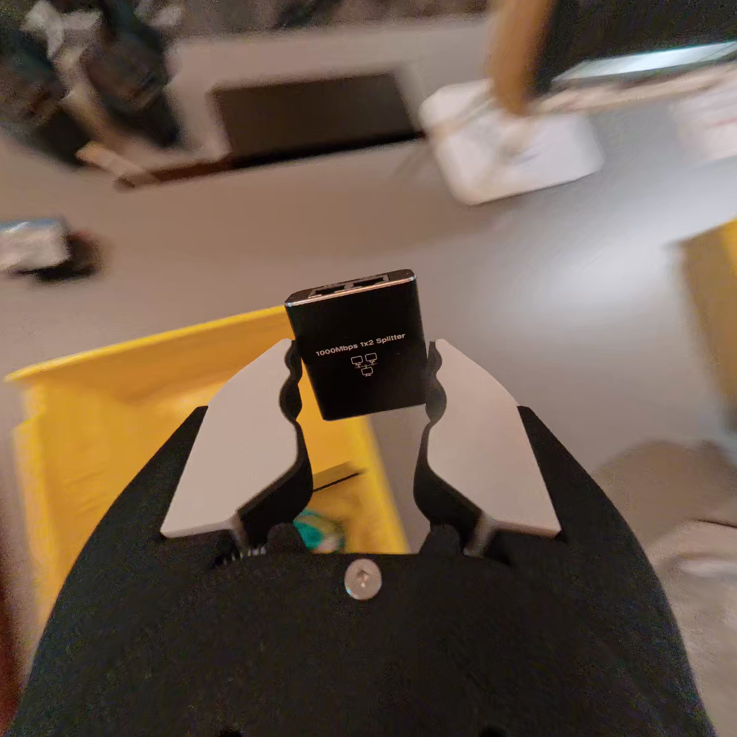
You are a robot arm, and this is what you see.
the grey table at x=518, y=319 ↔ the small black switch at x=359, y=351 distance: 33.3 centimetres.
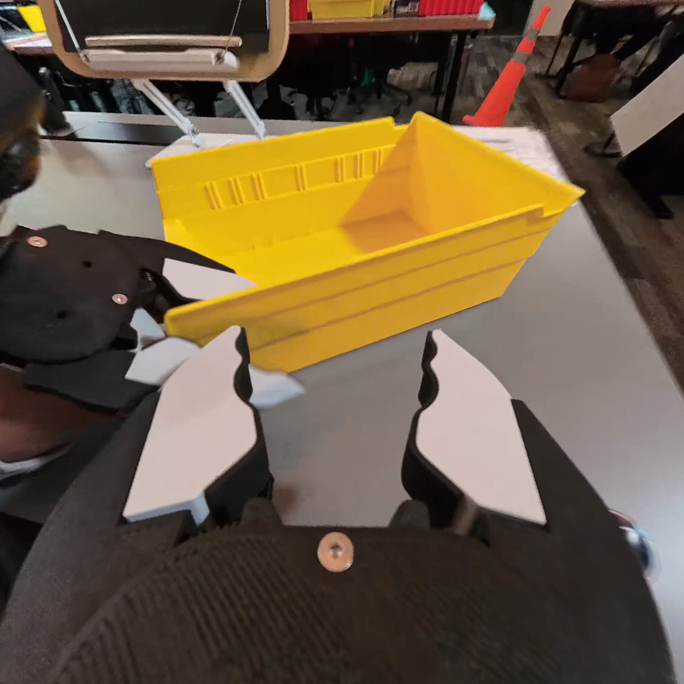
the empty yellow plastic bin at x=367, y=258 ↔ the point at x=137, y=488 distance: 15.1 centimetres.
